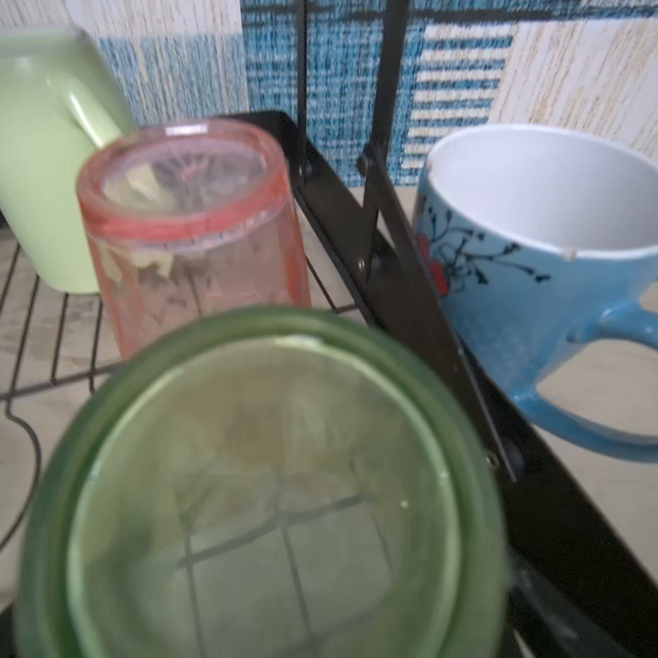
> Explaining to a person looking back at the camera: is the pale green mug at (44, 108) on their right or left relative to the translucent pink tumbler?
Right
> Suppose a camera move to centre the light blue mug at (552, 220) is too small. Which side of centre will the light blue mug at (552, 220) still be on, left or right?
Right
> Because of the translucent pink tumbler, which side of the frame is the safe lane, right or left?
Right
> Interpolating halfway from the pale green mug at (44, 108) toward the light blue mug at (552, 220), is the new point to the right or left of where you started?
Right
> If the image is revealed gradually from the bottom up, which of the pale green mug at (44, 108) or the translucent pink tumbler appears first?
The translucent pink tumbler
